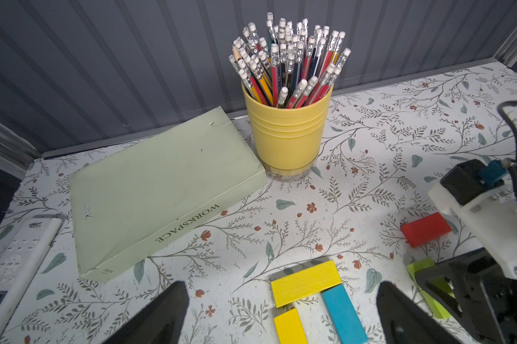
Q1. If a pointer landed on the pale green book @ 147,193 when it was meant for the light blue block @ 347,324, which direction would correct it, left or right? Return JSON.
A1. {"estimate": "right"}

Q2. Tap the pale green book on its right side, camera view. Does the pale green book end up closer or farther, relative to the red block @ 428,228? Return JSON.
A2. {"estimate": "farther"}

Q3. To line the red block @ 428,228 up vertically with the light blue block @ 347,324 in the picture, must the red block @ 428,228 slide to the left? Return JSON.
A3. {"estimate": "yes"}

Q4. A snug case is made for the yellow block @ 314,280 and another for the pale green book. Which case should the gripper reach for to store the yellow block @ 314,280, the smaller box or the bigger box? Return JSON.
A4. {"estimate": "the smaller box"}

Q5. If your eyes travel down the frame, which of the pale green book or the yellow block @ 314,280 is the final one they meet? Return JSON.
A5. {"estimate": "the yellow block"}

